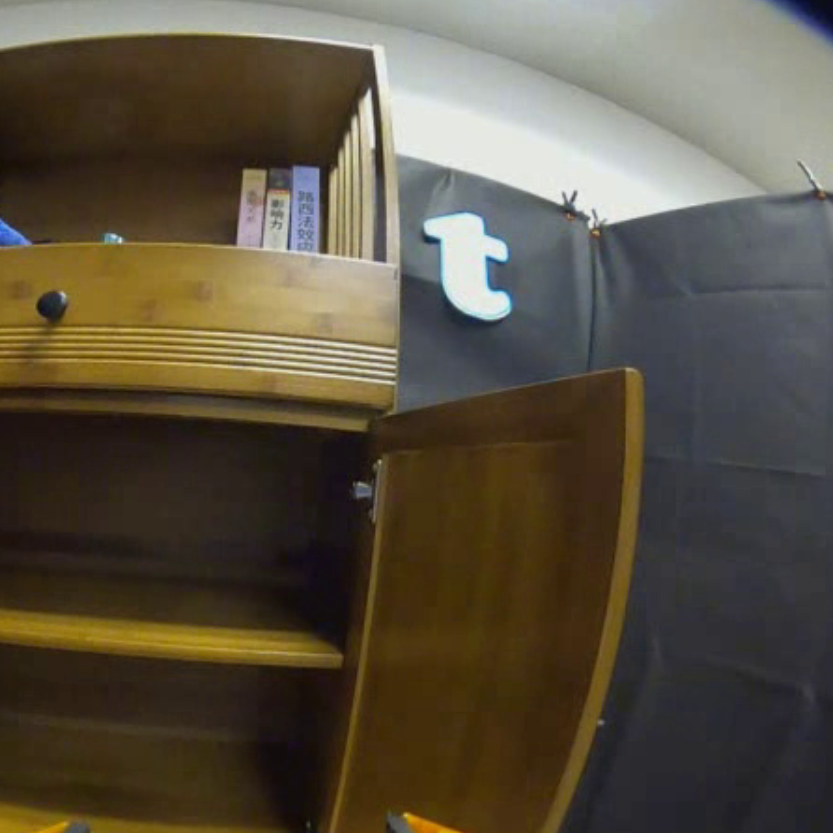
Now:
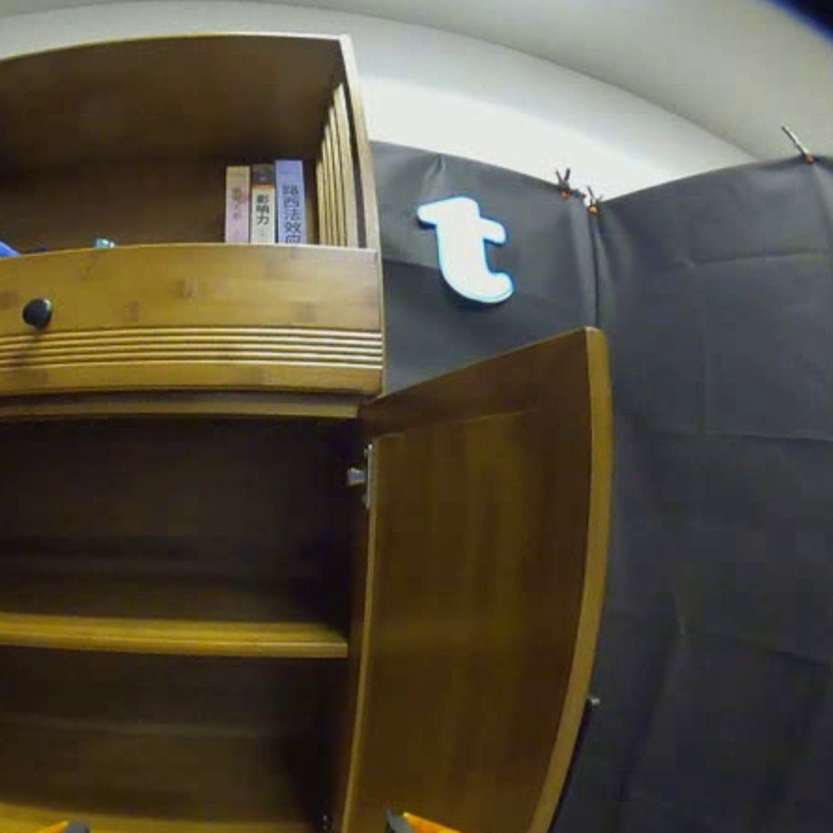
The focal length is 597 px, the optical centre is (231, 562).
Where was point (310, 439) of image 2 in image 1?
[307, 448]
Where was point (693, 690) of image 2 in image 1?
[666, 709]
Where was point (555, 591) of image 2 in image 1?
[574, 616]
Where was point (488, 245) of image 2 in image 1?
[490, 263]
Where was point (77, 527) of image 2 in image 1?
[65, 523]
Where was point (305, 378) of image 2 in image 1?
[317, 389]
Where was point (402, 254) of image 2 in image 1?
[410, 268]
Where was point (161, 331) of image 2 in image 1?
[176, 332]
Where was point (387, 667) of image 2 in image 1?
[386, 679]
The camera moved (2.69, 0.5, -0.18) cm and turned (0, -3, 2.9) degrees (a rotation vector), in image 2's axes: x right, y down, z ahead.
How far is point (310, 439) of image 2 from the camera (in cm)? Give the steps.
Match in image 1: (307, 448)
Lens distortion: too large to triangulate
Depth ~ 84.5 cm
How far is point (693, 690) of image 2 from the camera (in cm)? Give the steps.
Match in image 1: (666, 709)
Lens distortion: too large to triangulate
Depth ~ 80.6 cm
